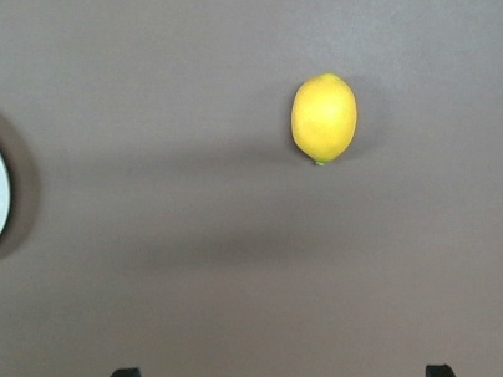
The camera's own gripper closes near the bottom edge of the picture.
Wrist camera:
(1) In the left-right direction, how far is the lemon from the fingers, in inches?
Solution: 0.8 right
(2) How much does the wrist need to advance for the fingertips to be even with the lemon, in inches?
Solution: 12.4
